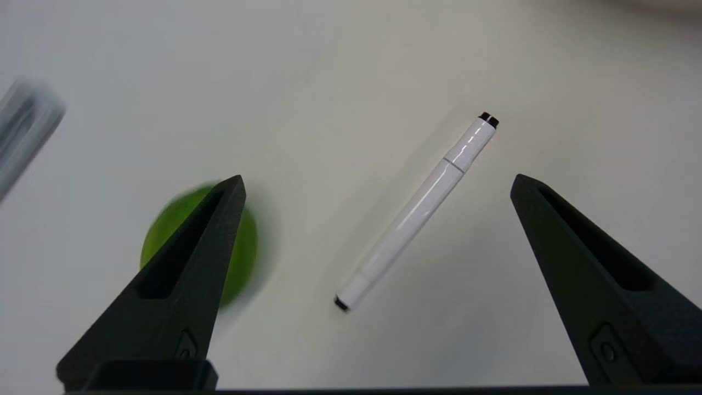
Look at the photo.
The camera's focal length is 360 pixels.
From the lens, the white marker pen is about 22.7 cm away.
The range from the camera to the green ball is 21.9 cm.
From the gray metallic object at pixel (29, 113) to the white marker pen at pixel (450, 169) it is 33.2 cm.
